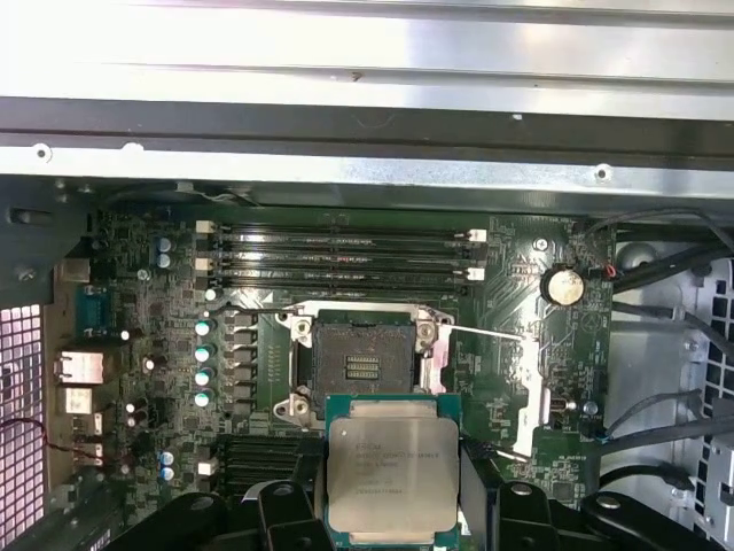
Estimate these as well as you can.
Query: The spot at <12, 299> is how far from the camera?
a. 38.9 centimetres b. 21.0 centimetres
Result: b
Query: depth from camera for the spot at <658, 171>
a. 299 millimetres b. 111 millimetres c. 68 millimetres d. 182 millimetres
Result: b
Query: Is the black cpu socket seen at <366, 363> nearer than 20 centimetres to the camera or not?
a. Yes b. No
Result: b
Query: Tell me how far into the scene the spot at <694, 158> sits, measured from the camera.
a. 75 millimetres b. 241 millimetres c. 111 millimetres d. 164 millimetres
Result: c
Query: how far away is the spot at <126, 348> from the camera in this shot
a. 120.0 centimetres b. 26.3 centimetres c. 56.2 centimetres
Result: b
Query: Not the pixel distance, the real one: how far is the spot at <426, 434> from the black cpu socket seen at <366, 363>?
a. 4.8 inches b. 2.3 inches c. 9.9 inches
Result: a
